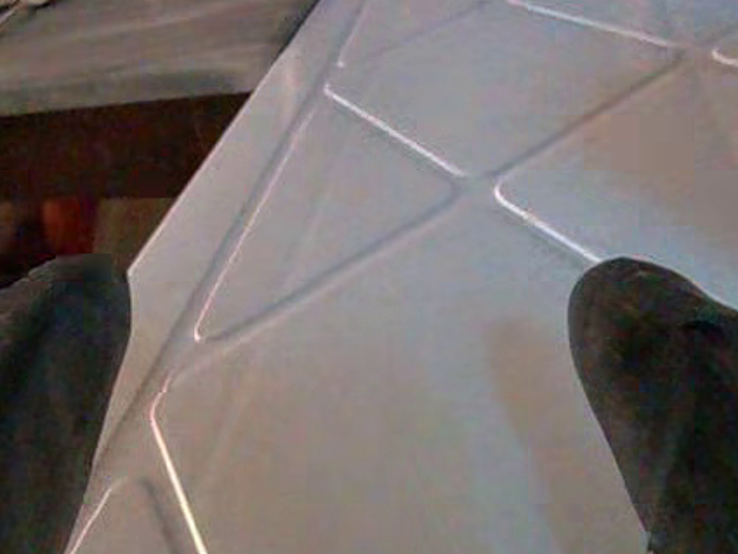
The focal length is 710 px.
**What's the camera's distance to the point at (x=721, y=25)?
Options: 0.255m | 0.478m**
0.255m

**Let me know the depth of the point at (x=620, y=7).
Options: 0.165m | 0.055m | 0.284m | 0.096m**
0.284m

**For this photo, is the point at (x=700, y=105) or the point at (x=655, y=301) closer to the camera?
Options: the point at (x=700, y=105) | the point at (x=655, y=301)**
the point at (x=655, y=301)

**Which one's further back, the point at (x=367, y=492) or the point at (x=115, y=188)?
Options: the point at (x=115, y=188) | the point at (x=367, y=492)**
the point at (x=115, y=188)

